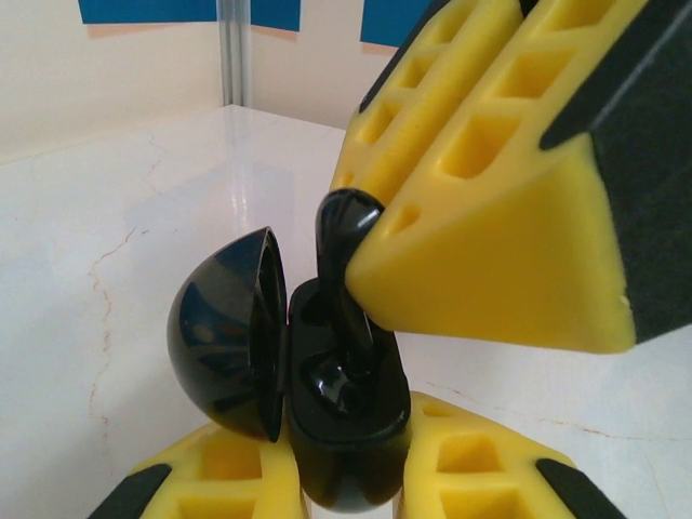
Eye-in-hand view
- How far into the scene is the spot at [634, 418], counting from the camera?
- About 24.5 centimeters.
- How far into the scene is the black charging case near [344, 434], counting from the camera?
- About 6.6 centimeters.
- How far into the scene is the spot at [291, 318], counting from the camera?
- About 8.7 centimeters.
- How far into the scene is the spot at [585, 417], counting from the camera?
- About 24.2 centimeters.
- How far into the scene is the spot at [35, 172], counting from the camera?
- About 44.3 centimeters.
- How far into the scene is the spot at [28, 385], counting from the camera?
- About 22.3 centimeters.
